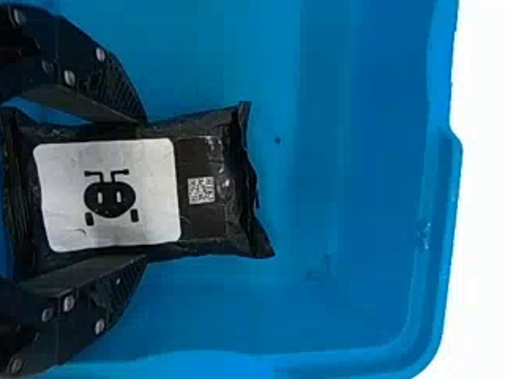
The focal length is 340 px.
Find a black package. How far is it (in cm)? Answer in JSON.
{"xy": [117, 188], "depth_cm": 16.7}
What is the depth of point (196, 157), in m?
0.165
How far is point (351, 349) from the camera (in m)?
0.164
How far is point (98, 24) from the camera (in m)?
0.190
